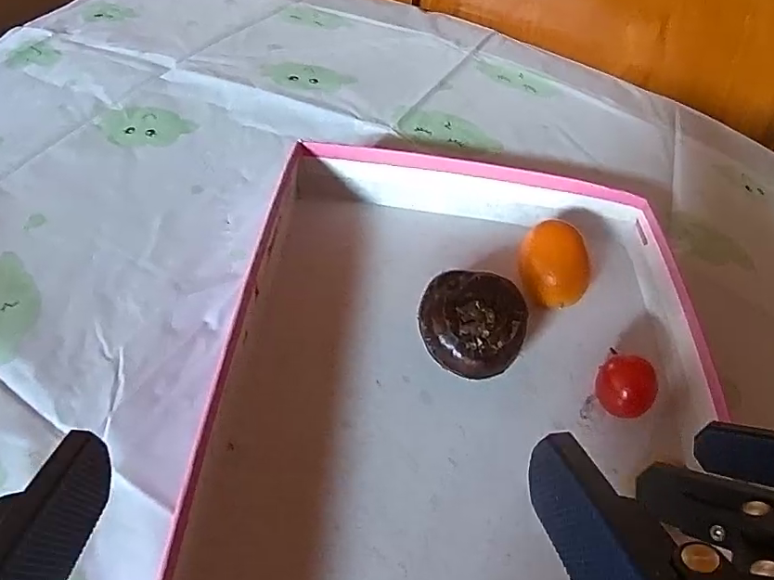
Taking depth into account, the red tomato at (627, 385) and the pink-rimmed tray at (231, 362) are 15 cm apart.
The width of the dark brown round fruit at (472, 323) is 4 cm.
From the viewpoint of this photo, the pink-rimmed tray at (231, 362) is 19 cm away.
